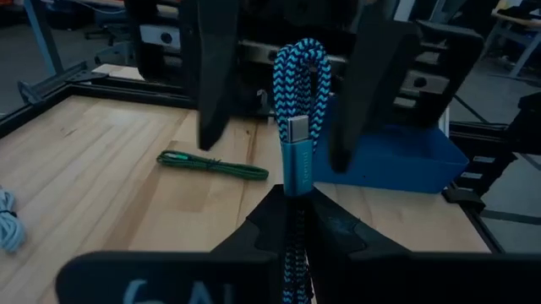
the surface at 26,205 z distance from camera (inches)	12.9
more distant of the plug at 297,152 / the surface at 113,38	surface at 113,38
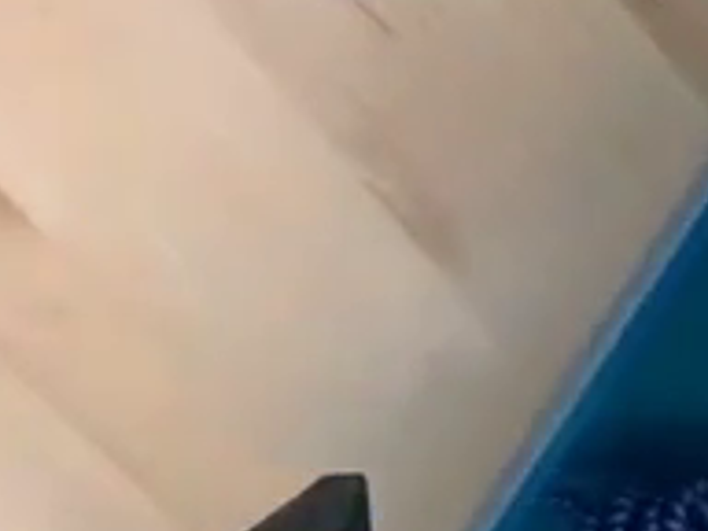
the surface at 687,27 z distance from camera (inches)	6.3
